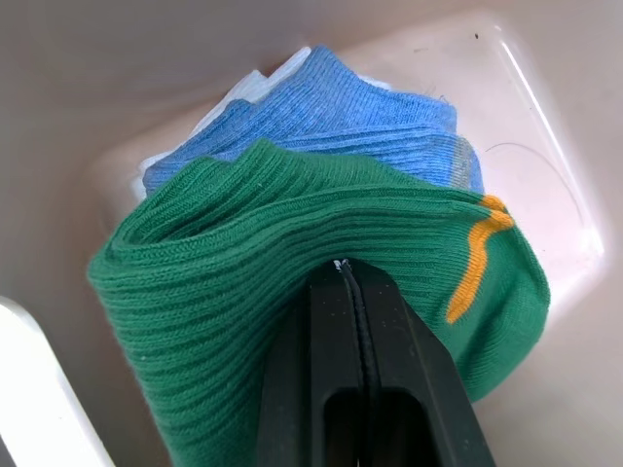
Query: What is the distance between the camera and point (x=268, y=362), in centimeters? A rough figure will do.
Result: It's 7 cm away.
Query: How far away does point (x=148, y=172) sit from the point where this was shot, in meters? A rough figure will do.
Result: That's 0.13 m.
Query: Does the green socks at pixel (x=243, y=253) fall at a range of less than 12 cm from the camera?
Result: Yes.
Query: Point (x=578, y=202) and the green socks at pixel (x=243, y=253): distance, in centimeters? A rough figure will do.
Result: That's roughly 20 cm.
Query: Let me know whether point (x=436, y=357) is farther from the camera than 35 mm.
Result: Yes.
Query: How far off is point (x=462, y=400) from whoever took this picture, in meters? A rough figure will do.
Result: Estimated at 0.06 m.
